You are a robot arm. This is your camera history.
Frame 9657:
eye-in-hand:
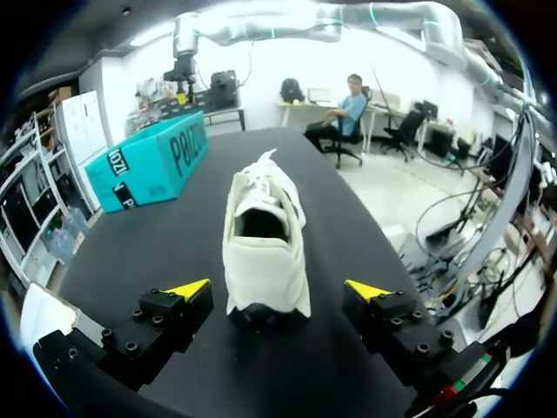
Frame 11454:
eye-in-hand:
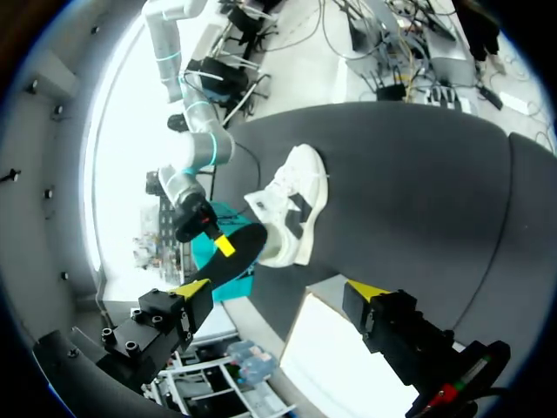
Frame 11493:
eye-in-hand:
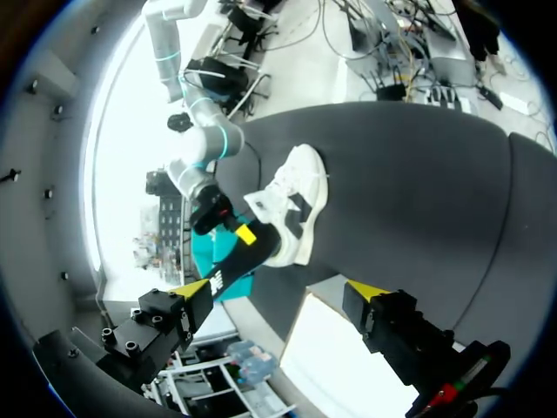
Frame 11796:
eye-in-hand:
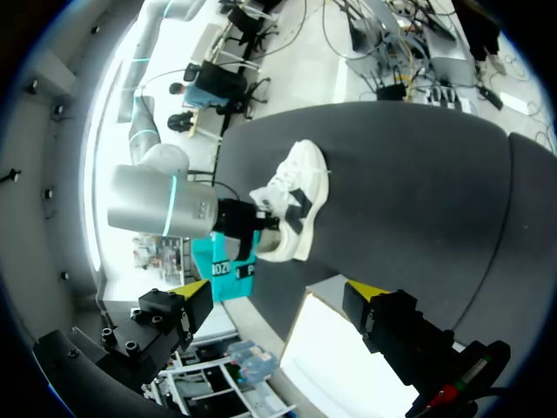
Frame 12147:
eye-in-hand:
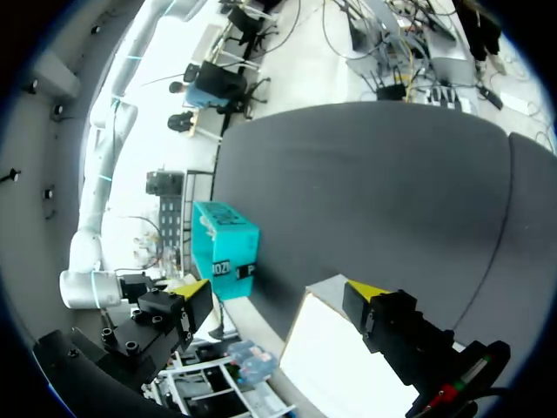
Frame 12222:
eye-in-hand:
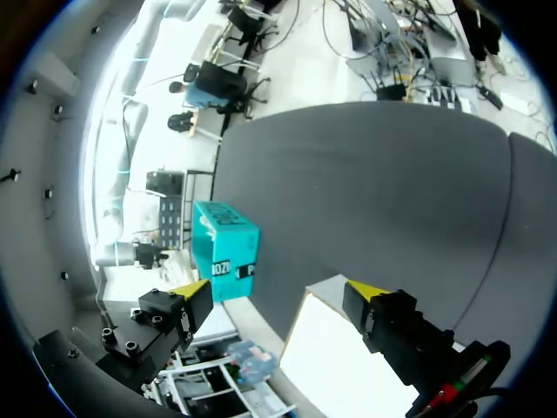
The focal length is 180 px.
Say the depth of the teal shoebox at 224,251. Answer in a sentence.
It's roughly 1.8ft from the lens.
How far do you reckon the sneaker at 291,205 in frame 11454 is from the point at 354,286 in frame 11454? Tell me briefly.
Approximately 1.0ft.
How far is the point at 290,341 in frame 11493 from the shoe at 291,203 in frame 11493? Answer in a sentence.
The distance is about 1.0ft.
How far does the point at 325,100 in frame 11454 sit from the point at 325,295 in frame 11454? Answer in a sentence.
My estimate is 4.9ft.
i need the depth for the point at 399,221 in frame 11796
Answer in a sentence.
That's 0.9ft.
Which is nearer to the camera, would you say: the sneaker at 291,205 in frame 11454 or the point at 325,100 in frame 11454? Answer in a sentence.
That's the sneaker at 291,205 in frame 11454.
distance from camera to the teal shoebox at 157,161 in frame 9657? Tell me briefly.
About 1.0ft.
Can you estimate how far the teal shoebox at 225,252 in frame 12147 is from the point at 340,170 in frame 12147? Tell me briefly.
Best guess: 1.4ft.
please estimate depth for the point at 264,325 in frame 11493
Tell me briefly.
Roughly 6.6ft from the viewpoint.
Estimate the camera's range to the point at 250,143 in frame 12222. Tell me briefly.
Maybe 2.3ft.
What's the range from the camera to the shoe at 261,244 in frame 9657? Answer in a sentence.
It's 0.4ft away.
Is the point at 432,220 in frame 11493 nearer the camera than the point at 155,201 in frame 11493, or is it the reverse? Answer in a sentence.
It's the point at 432,220 in frame 11493.
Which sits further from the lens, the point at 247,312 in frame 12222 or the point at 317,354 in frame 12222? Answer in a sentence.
That's the point at 247,312 in frame 12222.
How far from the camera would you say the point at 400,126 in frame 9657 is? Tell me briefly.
7.2ft or so.
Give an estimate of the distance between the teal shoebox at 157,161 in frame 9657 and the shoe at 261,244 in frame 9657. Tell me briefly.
roughly 1.1ft
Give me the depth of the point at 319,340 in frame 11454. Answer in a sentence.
That's 0.9ft.
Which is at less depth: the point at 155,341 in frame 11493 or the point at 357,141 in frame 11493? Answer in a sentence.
The point at 155,341 in frame 11493 is closer to the camera.
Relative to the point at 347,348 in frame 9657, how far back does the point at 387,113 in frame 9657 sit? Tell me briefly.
Around 7.2ft, I think.
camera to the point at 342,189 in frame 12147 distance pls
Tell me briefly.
Roughly 1.2ft from the viewpoint.
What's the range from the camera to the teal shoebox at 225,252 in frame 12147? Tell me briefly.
1.8ft or so.
